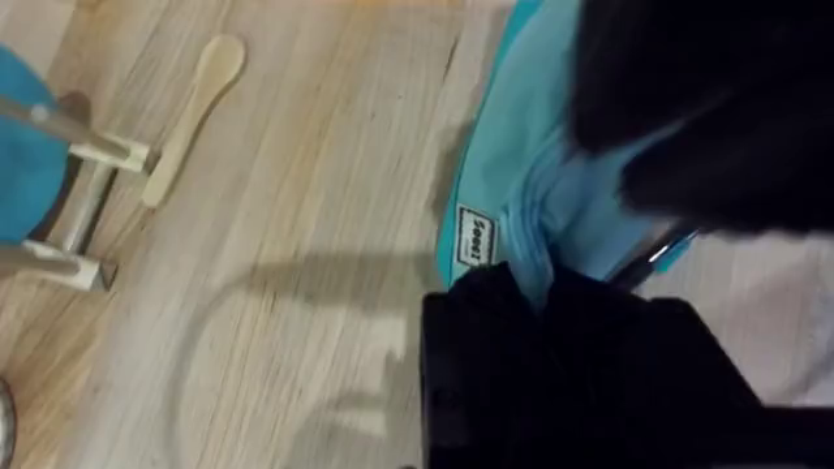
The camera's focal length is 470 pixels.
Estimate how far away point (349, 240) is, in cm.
26.6
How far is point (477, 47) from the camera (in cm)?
28.3
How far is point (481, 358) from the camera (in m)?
0.110
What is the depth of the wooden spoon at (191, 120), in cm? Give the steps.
Physical span ≈ 11.3 cm
Edges: (148, 208), (235, 35)
Span in the image = √((235 − 148)² + (208 − 35)²) = 194 px
Depth = focal length × physical span / span in the image = 470 × 11.3 / 194 = 27.4 cm
